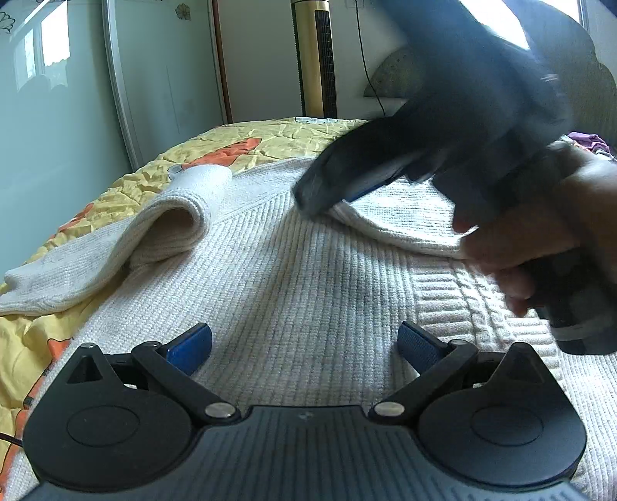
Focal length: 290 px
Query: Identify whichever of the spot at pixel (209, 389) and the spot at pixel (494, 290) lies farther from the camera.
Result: the spot at pixel (494, 290)
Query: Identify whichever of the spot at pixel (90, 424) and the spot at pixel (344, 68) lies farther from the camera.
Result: the spot at pixel (344, 68)
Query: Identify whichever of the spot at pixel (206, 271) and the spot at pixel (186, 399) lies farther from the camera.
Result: the spot at pixel (206, 271)
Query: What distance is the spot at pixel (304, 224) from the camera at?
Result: about 235 mm
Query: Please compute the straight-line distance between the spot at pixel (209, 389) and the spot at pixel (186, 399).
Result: about 65 mm
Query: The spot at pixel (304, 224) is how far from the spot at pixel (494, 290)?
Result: about 155 mm
